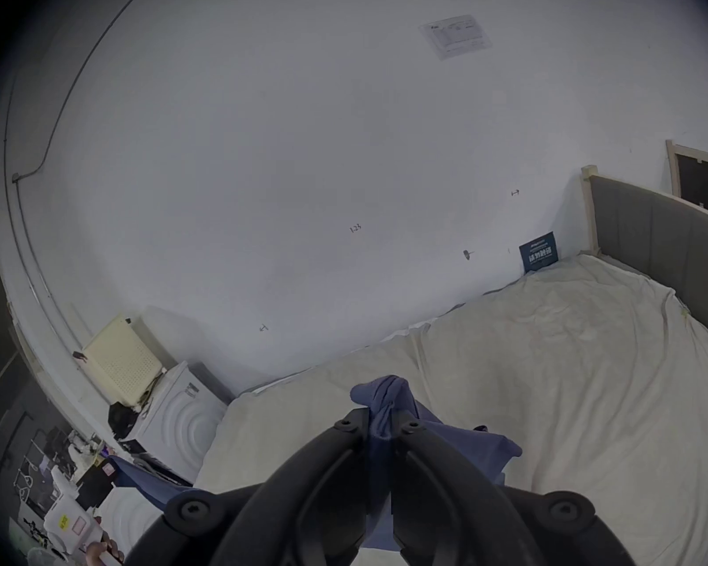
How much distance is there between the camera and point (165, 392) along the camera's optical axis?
1010 mm

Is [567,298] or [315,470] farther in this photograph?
[567,298]

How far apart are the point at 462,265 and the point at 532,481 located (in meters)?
0.78

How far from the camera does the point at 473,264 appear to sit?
913mm

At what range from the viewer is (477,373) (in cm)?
61.9

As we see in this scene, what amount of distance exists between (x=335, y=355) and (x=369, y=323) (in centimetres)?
26.0

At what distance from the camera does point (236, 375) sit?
1.37m

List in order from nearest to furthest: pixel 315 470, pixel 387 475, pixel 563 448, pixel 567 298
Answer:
pixel 315 470
pixel 387 475
pixel 563 448
pixel 567 298

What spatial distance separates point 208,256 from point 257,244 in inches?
10.94

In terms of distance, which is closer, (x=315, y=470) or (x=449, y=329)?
(x=315, y=470)

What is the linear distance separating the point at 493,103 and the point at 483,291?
74.5 cm

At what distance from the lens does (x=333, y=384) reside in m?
0.93

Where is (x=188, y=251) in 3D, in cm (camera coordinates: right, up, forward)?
(-79.0, 16.2, 103.7)

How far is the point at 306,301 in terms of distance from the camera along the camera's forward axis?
1.08 m

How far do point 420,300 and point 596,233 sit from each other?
0.82 m

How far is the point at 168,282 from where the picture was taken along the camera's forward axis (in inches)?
44.60

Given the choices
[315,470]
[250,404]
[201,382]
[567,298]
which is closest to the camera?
[315,470]

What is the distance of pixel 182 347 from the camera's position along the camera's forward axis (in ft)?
4.40

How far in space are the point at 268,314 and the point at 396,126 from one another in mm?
947

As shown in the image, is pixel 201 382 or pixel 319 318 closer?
pixel 319 318

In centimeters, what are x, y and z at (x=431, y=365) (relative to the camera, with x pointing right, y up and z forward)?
(24.4, -26.5, 74.6)

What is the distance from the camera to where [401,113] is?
71.9 centimetres

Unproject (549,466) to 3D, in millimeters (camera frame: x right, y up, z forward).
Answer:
(382, -362, 299)
